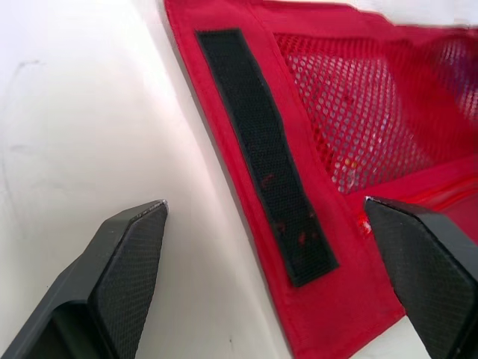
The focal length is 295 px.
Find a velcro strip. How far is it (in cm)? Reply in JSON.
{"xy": [261, 149], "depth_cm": 11.5}
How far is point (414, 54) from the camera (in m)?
0.188
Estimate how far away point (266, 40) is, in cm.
13.7
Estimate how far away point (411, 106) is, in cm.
16.7
